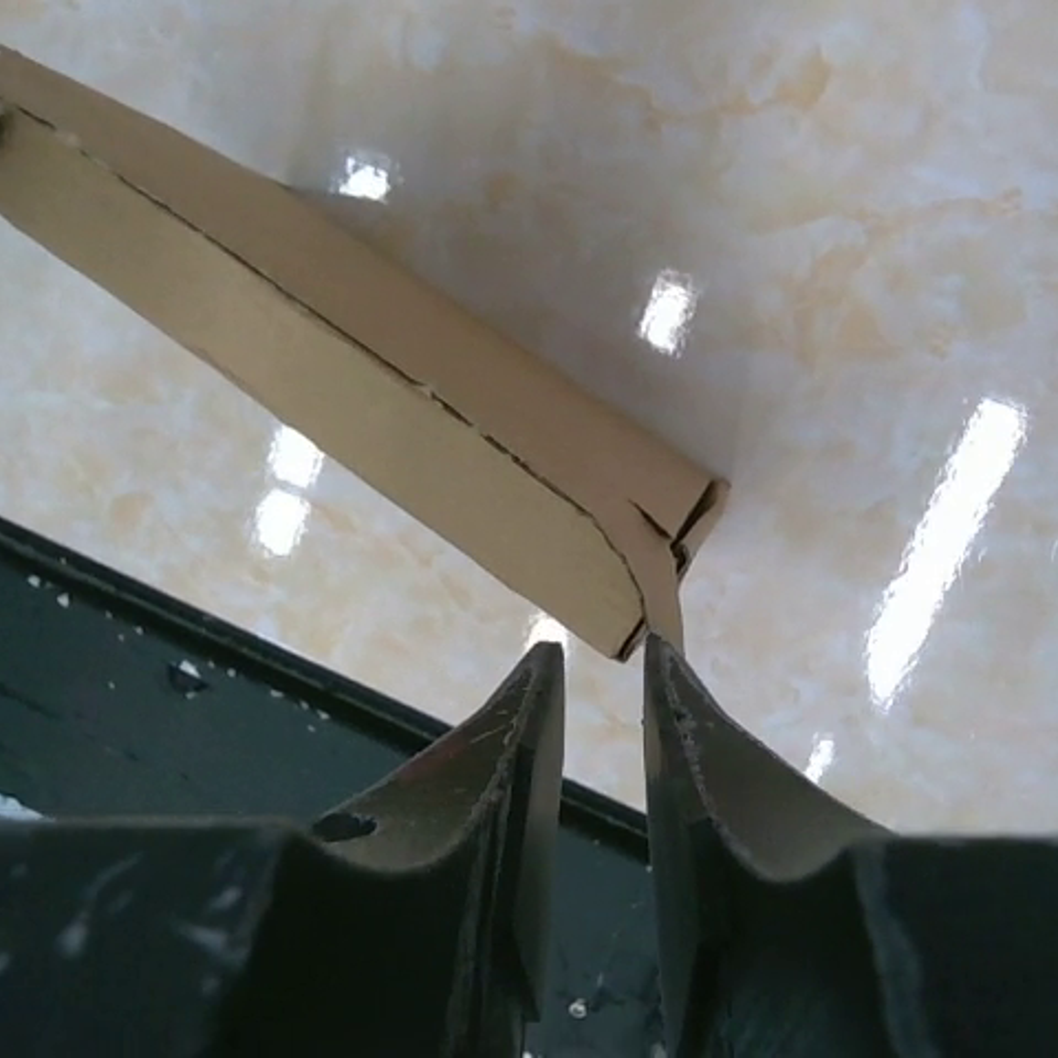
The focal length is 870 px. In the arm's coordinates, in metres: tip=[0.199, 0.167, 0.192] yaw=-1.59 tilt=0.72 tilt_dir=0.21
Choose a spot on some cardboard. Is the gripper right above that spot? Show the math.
Cardboard: at (574, 505)
Spot straight below the gripper: (645, 592)
Offset right in the picture ≈ -0.015 m
Offset up in the picture ≈ 0.020 m
Picture right, in the arm's axes = (cos(yaw), sin(yaw)) = (cos(-1.59), sin(-1.59)) = (-0.019, -1.000)
Picture up, in the arm's axes = (-sin(yaw), cos(yaw)) = (1.000, -0.019)
Move = offset right · picture right + offset up · picture up = -0.015 · (-0.019, -1.000) + 0.020 · (1.000, -0.019) = (0.020, 0.015) m
New position = tip + move = (0.199, 0.167) + (0.020, 0.015) = (0.219, 0.182) m
Length of the move = √(0.020² + 0.015²) = 0.025 m
Lined up (within 0.02 m)? 0.025 ≥ 0.02, so no
